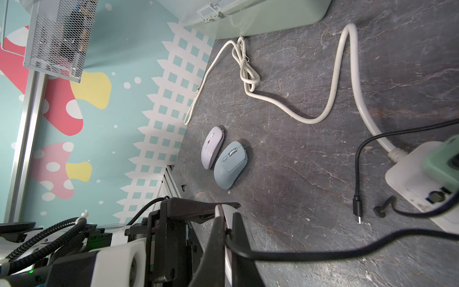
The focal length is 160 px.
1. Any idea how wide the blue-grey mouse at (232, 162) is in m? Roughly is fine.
~0.06 m.
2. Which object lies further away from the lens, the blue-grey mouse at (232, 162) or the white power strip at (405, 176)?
The blue-grey mouse.
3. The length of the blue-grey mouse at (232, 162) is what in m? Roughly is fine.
~0.10 m.
